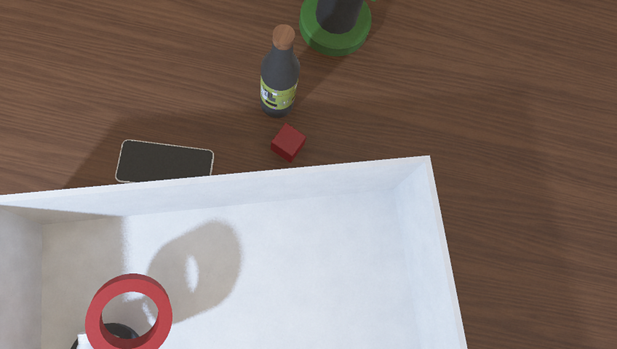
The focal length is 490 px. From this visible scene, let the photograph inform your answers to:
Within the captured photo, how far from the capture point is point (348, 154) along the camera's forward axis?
876 millimetres

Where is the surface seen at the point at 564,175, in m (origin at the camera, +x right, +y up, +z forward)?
(0.471, -0.002, 0.908)

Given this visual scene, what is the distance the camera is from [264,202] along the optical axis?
0.834m

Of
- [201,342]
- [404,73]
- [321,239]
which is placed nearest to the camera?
[201,342]

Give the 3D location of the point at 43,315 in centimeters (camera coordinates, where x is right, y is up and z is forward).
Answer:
(-40.5, -21.5, 75.3)

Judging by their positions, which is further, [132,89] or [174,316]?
[132,89]

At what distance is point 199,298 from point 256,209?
170 millimetres

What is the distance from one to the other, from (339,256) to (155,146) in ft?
1.187

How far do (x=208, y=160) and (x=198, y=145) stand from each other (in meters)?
0.036

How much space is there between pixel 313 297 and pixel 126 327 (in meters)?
0.290

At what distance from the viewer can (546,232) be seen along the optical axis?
0.876 m

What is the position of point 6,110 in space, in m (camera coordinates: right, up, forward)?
(-0.510, 0.109, 0.834)

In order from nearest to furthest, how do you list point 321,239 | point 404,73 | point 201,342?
point 201,342
point 321,239
point 404,73

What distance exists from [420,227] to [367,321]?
18.3cm

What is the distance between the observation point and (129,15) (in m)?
0.903

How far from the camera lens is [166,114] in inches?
33.87

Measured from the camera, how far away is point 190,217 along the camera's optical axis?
815 millimetres

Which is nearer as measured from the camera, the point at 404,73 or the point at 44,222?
the point at 44,222

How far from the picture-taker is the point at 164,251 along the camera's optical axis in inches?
31.35

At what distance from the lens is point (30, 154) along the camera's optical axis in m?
0.818

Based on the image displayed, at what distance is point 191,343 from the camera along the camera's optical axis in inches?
30.10

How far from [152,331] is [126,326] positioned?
0.087 metres
